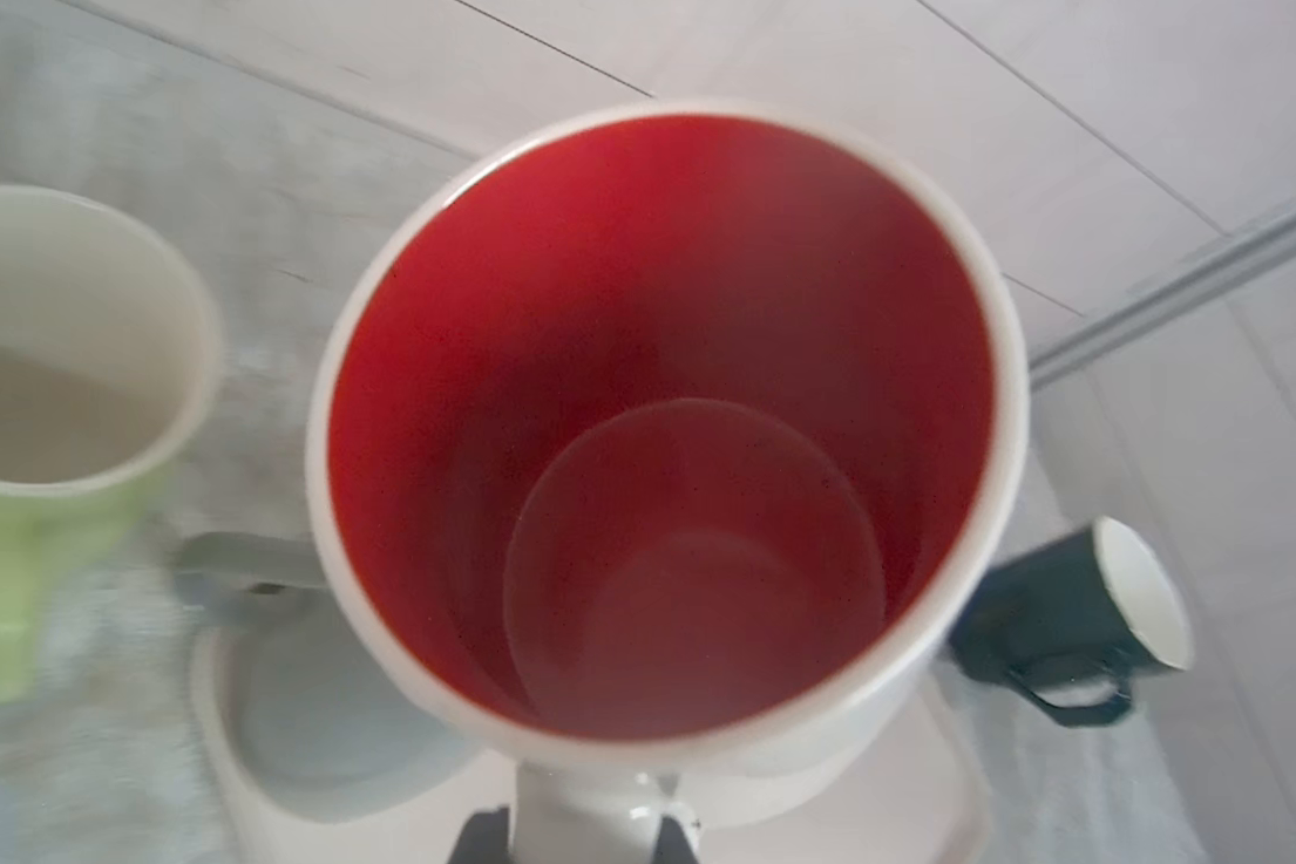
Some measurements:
If someone looks at a mirrored copy of this photo, which side, right or left, should they search for the dark green mug @ x=1077, y=614? Return JSON.
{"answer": "left"}
A crop window starts centred on the image; to bring it closer to the light green mug @ x=36, y=321, should it slide left or right? Return JSON.
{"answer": "left"}
If an editor dragged the two together until they overlapped, respecting occlusion by depth, which of the light green mug @ x=36, y=321 or the dark green mug @ x=1077, y=614 would stay fully visible? Return JSON.
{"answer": "the light green mug"}
If you stood in front of the camera looking at it, would the dark green mug @ x=1077, y=614 be on your right? Return JSON.
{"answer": "no"}
